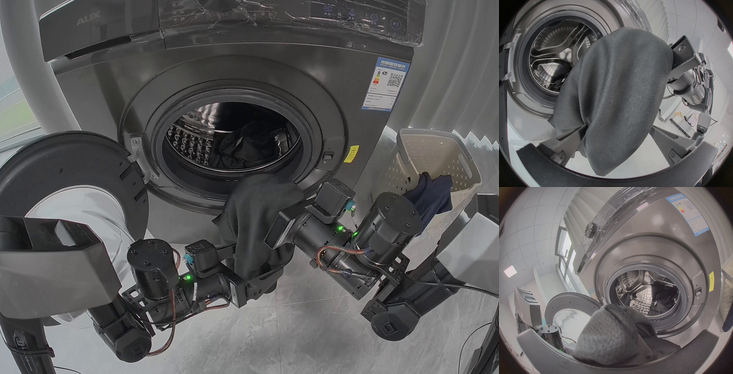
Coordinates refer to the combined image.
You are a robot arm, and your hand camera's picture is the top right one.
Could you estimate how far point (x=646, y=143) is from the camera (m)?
Somewhere near 0.542 m.
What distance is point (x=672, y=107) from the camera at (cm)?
Roughly 117.8 cm from the viewpoint.
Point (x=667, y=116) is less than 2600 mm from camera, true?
Yes.
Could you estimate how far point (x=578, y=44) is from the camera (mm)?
Estimated at 308 mm.
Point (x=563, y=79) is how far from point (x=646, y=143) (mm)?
Straight line: 925 mm.
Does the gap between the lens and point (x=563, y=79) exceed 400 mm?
No.
